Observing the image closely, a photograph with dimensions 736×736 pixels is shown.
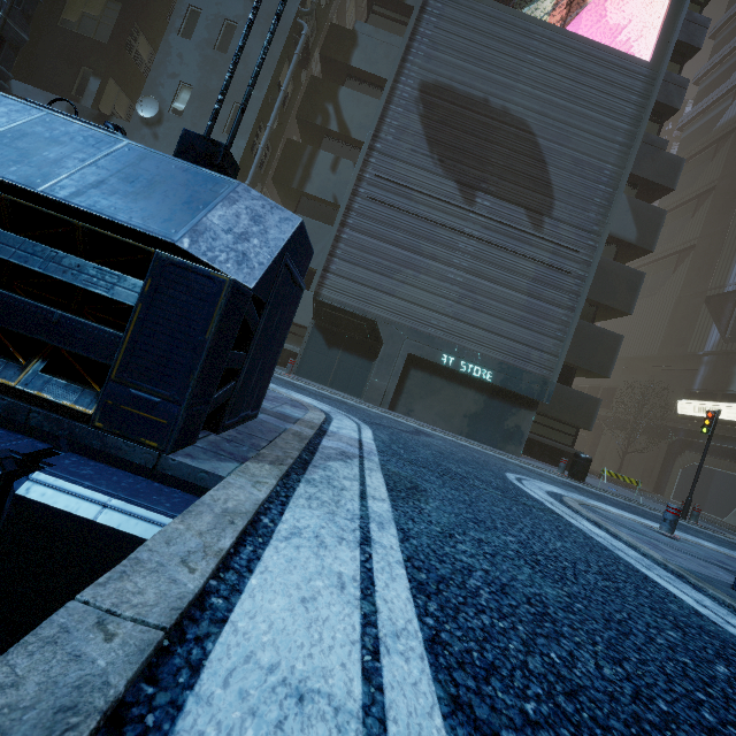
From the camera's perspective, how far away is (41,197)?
237 centimetres

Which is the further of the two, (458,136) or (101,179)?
(458,136)

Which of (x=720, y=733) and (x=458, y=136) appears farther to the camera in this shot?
(x=458, y=136)

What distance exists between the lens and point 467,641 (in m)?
1.51

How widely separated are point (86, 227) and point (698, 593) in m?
6.12

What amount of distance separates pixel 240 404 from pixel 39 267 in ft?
5.61

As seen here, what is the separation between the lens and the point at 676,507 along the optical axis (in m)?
6.95

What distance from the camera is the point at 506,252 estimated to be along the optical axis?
13.2m

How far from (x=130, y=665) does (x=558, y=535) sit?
4.12m

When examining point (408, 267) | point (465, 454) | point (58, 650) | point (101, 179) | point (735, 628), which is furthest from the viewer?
point (408, 267)

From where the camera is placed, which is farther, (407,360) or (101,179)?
(407,360)

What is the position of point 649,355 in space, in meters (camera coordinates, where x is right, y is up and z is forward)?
(26.58, 1.14, 34.78)

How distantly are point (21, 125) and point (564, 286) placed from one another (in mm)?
14326

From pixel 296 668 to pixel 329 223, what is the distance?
56.5 ft

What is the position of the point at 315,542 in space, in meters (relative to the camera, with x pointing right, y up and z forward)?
(-0.27, -0.89, 1.87)

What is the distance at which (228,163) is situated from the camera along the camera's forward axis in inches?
191

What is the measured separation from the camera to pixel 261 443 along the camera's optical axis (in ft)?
10.8

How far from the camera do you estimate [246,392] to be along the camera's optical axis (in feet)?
11.3

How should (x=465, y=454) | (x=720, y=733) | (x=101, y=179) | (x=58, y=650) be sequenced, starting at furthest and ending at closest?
(x=465, y=454)
(x=101, y=179)
(x=720, y=733)
(x=58, y=650)

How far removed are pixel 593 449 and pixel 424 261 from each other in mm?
35368

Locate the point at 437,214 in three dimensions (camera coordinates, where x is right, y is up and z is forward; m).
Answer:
(2.49, 5.50, 13.18)

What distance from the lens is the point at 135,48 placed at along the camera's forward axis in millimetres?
17031

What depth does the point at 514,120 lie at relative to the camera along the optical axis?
524 inches
